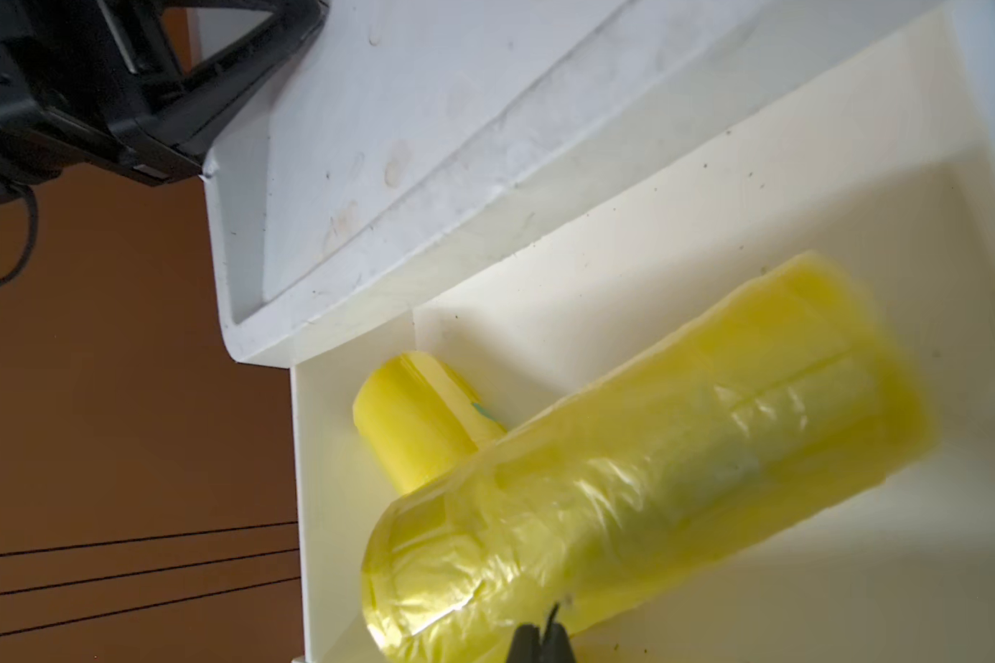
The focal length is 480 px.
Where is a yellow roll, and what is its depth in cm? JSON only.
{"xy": [765, 414], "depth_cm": 9.7}
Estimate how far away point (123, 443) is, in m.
0.52
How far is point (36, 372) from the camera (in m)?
0.47
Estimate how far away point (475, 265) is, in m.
0.12
